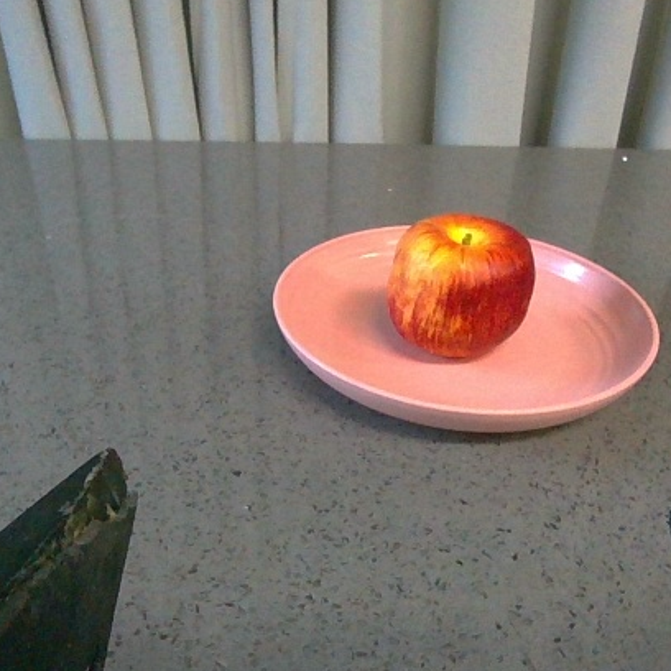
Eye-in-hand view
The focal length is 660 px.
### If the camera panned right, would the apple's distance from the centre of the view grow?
no

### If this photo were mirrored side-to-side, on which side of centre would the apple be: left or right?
left

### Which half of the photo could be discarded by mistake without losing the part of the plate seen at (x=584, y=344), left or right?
left

